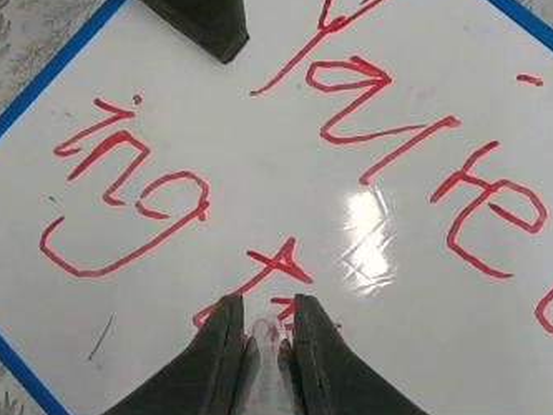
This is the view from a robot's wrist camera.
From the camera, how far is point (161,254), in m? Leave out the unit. 0.226
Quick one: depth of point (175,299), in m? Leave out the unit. 0.223
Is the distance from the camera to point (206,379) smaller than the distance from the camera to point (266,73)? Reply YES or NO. YES
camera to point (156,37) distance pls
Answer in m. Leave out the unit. 0.239
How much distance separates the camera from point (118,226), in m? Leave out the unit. 0.230
